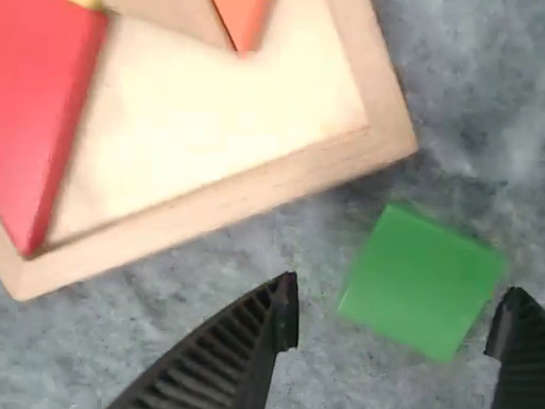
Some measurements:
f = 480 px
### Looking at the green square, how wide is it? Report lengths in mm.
37 millimeters

